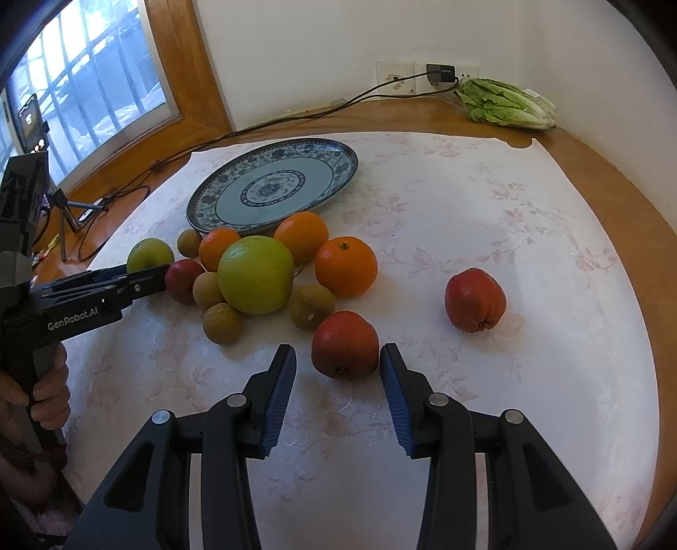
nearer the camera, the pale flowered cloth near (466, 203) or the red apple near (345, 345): red apple
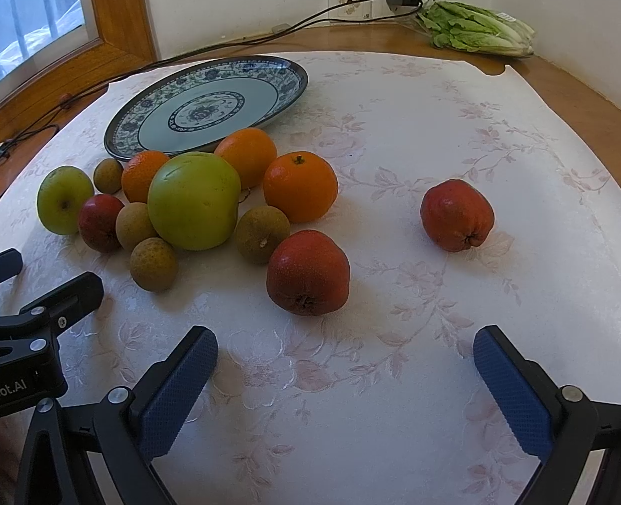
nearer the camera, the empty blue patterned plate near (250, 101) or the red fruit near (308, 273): red fruit
